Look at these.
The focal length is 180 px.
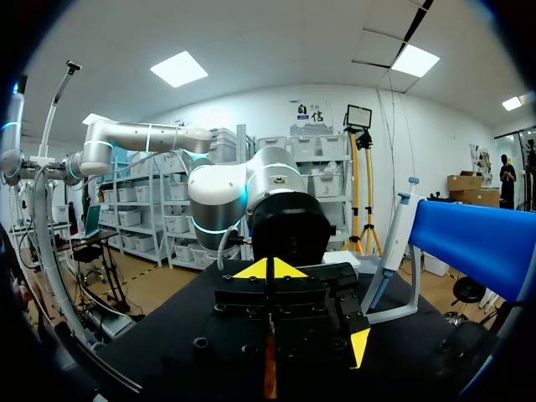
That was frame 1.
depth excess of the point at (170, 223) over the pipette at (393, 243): 1.82m
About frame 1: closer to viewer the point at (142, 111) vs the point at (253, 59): The point at (253, 59)
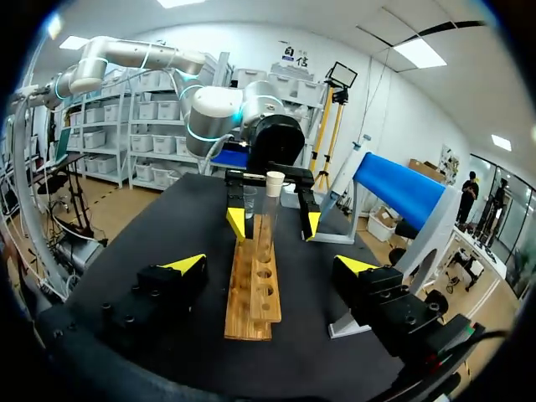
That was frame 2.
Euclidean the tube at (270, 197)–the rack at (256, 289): 0.12m
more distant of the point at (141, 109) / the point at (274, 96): The point at (141, 109)
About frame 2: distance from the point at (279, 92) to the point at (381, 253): 2.17m
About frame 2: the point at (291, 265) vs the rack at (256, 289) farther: The point at (291, 265)
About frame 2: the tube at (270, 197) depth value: 0.21m
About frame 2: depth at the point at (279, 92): 1.65m
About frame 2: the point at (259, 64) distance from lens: 1.89m
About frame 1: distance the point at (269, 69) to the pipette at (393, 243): 2.43m
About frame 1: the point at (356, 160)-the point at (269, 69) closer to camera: The point at (356, 160)
